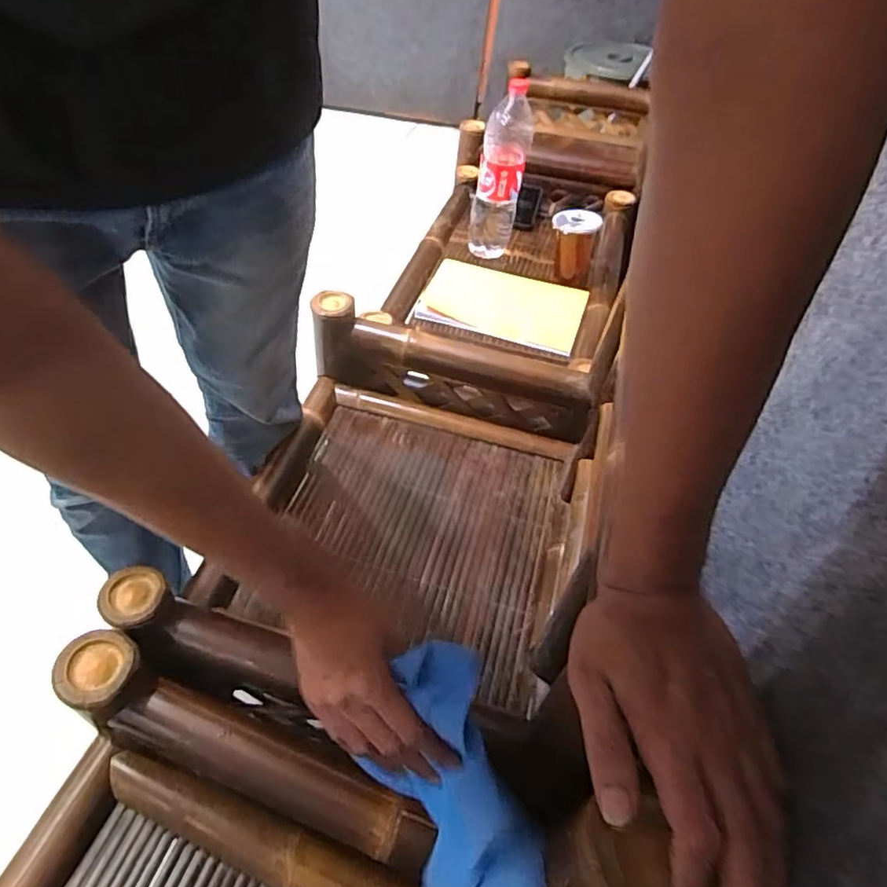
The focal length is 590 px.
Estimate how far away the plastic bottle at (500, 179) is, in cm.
116.7
